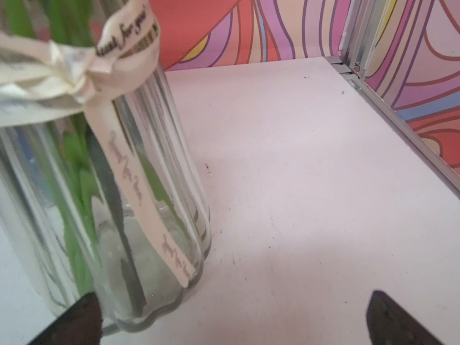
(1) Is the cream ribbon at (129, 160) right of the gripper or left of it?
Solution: left
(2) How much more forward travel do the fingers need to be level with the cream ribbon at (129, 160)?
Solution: 2.7 cm
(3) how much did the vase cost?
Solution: Can't tell from the photo.
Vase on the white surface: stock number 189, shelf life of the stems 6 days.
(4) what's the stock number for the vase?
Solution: 189
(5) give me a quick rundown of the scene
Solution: A clear ribbed vase holding green stems stands on a white surface, with a pale printed ribbon tied around it. Behind and to the right are panels with a colorful swirling pattern. Two dark gripper tips show at the bottom edge.
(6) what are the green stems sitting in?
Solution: The green stems are in a clear ribbed glass vase.
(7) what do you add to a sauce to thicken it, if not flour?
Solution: Cornstarch mixed with cold water.
